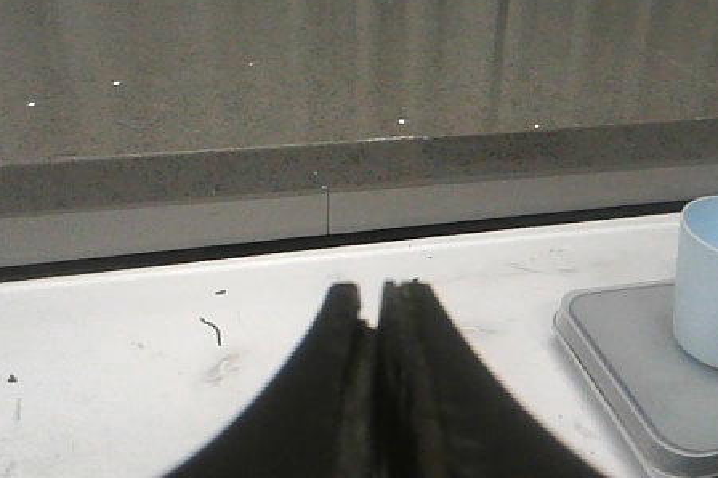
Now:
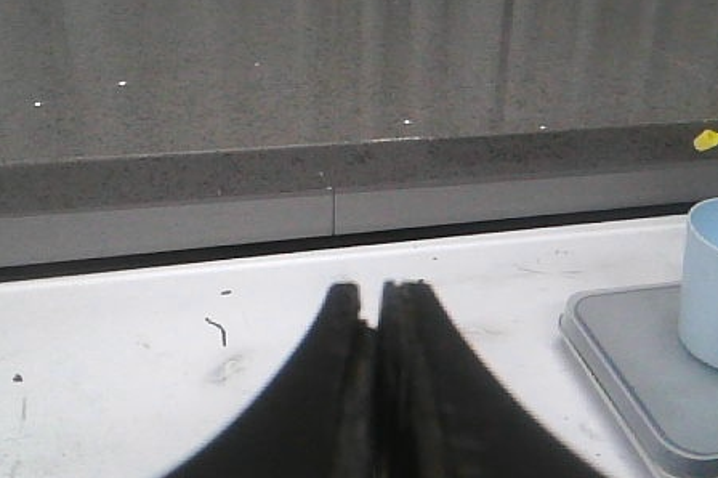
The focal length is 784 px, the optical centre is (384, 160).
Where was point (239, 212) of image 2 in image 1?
[234, 212]
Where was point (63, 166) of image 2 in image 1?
[57, 166]
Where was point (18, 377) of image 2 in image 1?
[12, 378]
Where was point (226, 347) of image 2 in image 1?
[221, 347]
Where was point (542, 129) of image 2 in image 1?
[536, 128]
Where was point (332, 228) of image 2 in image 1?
[326, 228]
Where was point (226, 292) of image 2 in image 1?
[221, 292]
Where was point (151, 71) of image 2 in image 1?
[145, 71]
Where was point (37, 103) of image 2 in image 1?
[31, 103]
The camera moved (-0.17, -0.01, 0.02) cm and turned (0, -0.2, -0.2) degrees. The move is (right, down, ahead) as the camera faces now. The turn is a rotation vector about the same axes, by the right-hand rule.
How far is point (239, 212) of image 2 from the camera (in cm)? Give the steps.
In image 1: (234, 212)
Lens distortion: small
Corrected for the turn = (234, 212) rotated by (0, 0.2, 0.2) degrees = (237, 211)
Disparity in x = 237 - 239 = -2 px, too small to triangulate
Estimated depth ≈ 61.3 cm
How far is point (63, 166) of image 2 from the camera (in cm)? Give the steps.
In image 1: (57, 166)
Lens distortion: small
Corrected for the turn = (57, 166) rotated by (0, 0.2, 0.2) degrees = (60, 165)
Disparity in x = 60 - 63 = -3 px, too small to triangulate
Estimated depth ≈ 56.3 cm
